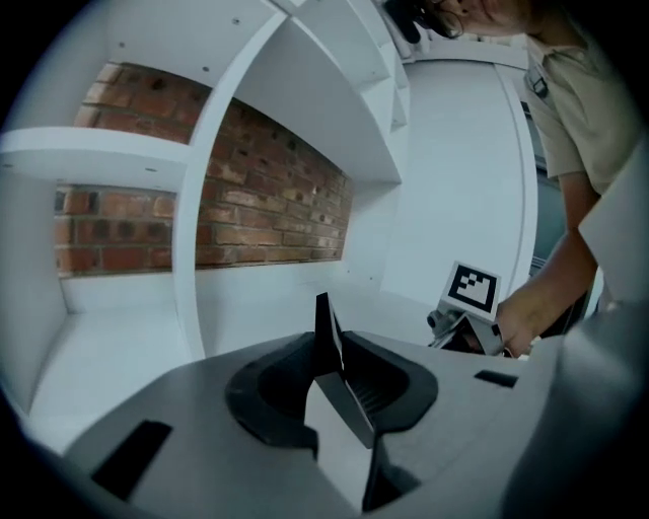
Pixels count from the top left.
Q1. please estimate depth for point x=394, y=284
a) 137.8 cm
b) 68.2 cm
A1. b

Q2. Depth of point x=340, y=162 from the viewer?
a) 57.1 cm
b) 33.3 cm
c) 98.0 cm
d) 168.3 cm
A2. a

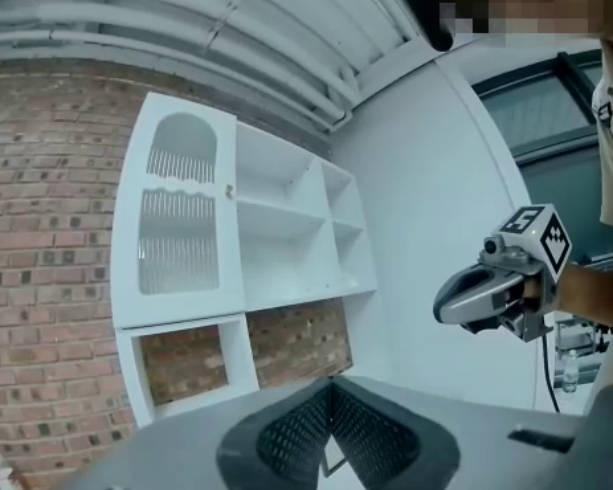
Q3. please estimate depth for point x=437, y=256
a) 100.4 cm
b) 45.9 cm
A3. a

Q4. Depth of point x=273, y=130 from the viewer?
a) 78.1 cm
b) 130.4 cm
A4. b

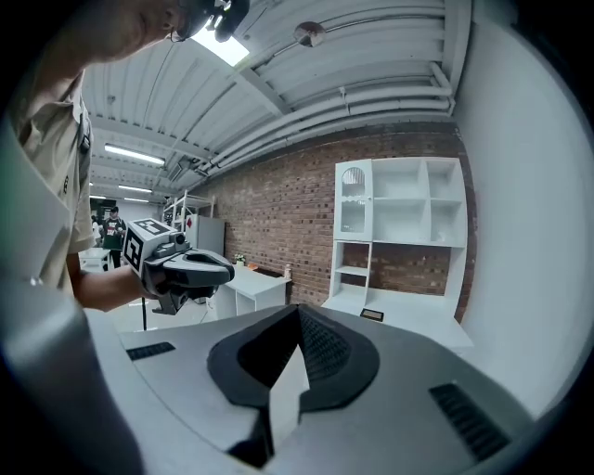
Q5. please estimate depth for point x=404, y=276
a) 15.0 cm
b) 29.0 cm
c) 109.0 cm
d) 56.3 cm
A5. c

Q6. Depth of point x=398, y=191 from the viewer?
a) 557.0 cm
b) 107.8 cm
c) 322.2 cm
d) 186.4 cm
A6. b

